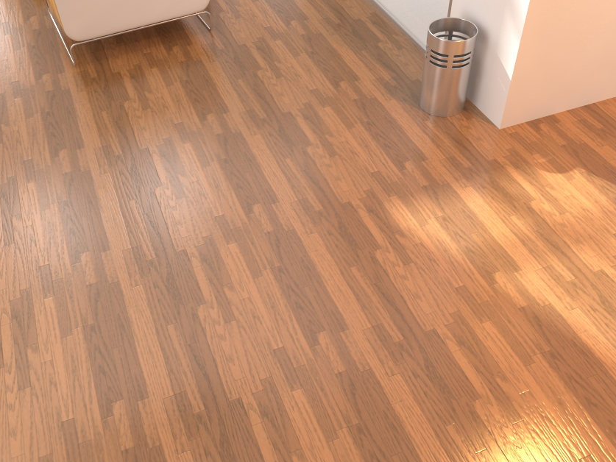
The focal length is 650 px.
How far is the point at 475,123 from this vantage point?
350cm

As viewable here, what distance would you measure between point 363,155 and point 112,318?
1.48 m

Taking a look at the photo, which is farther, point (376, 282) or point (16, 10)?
point (16, 10)

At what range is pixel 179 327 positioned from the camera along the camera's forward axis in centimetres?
259

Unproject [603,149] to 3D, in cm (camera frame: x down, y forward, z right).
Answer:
(-41, 332, 149)

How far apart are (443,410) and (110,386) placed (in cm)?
122

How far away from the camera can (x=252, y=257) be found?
2846 mm

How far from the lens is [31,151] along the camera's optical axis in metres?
3.41

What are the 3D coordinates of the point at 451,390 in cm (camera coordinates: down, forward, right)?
(58, 237, 52)

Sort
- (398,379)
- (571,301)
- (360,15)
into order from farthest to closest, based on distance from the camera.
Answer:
(360,15) → (571,301) → (398,379)

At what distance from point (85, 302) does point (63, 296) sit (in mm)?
105

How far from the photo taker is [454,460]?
7.17 feet

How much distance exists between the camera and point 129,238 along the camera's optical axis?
2.94 m

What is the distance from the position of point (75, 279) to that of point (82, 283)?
0.04 metres

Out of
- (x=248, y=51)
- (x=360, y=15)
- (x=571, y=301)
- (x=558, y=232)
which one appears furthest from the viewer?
(x=360, y=15)

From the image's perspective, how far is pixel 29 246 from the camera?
9.59 ft

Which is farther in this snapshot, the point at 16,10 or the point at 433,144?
the point at 16,10

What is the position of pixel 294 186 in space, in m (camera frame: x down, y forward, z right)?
(-0.22, 3.17, -0.06)

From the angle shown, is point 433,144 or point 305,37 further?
point 305,37

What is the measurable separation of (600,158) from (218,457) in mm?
2347

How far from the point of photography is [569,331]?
2544 mm

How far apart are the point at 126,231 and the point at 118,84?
125 centimetres

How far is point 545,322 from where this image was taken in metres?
2.58
